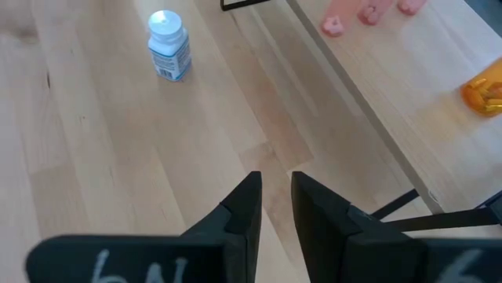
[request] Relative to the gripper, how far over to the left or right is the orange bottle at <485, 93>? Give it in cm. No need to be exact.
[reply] 20 centimeters to the right
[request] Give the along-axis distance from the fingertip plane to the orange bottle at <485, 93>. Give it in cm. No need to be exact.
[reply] around 12 centimeters
